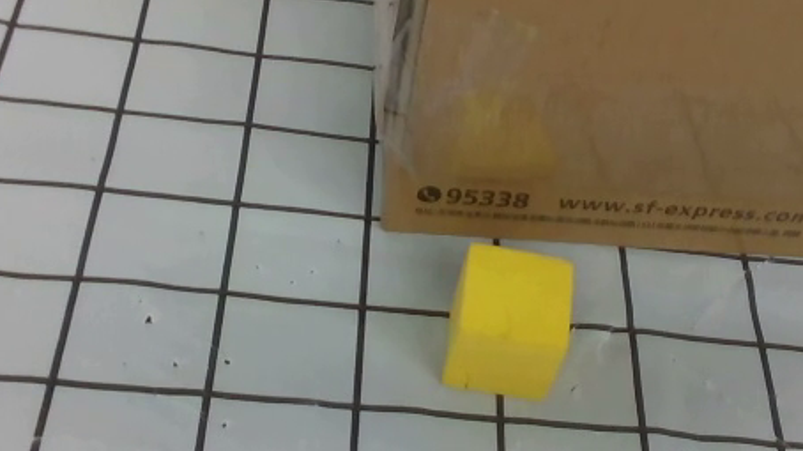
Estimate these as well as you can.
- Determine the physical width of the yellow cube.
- The yellow cube: about 1.5 in.
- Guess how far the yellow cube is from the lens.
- That's 13.4 in.
